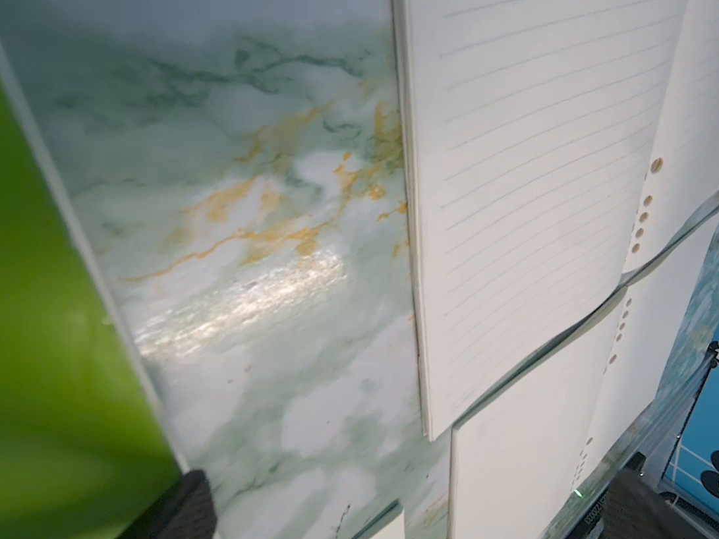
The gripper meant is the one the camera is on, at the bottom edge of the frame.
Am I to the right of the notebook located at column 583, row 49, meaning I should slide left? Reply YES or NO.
NO.
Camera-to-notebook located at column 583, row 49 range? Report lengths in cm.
14.8 cm.
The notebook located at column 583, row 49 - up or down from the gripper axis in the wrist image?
Up.
